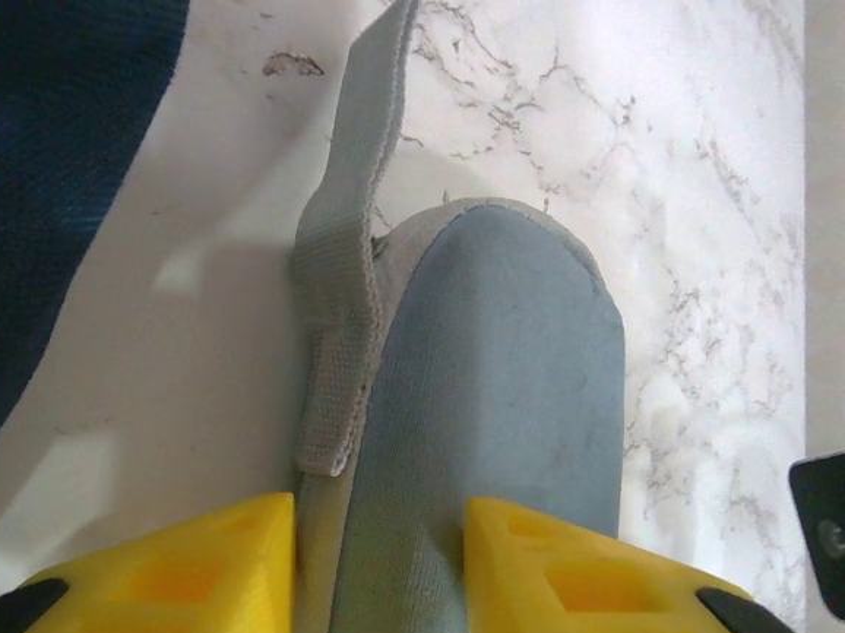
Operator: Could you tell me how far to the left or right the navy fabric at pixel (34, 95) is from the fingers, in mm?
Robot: Just about 46 millimeters left.
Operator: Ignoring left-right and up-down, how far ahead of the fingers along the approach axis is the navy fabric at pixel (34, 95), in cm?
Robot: About 1.2 centimeters.
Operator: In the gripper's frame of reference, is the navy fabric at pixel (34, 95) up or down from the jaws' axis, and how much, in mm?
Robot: It's 65 millimeters up.
